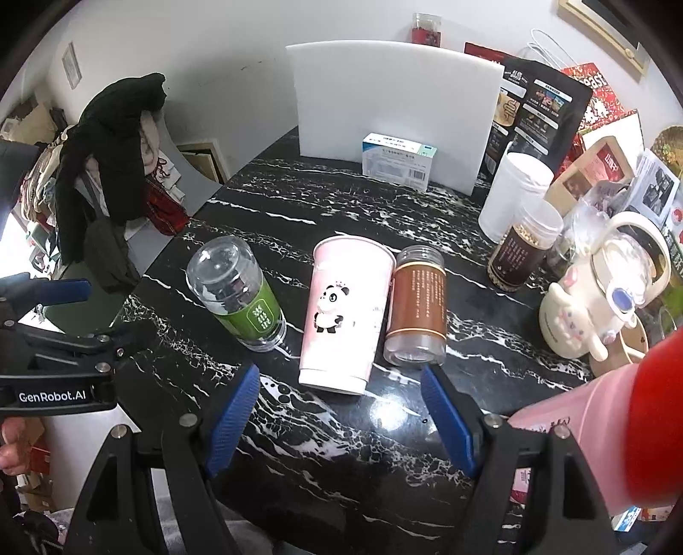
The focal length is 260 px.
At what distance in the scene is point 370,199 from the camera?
40.6 centimetres

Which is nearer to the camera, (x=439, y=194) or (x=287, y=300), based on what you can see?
(x=287, y=300)

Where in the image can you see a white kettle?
(598,299)

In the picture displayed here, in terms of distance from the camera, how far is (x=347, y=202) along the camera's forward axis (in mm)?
406

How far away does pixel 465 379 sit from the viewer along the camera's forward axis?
25.1 centimetres

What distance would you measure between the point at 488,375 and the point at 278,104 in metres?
0.828

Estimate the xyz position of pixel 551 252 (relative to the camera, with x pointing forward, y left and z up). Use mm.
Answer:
(299, -321, 64)

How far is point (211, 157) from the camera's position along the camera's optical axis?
0.891m

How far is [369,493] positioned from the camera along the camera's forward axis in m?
0.199

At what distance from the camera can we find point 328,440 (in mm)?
230

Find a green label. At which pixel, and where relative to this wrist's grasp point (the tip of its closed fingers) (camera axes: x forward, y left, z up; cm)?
[250,317], offset (8.8, 7.8, 1.7)

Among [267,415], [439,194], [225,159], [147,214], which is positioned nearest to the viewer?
[267,415]

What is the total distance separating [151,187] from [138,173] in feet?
0.298

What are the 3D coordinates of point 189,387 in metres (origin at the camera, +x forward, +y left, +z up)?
(0.263, 0.180, -0.109)

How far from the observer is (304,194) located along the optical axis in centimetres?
42.3

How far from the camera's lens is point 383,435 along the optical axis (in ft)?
0.753

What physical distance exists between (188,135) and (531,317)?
4.233 feet

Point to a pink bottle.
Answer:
(598, 435)

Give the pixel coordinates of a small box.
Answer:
(399, 160)

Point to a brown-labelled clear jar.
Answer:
(418, 301)

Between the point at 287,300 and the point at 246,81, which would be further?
the point at 246,81

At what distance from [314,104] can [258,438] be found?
1.725ft

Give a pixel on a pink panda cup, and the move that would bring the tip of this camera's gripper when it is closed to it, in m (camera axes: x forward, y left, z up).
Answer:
[343,311], offset (0.092, -0.002, 0.023)
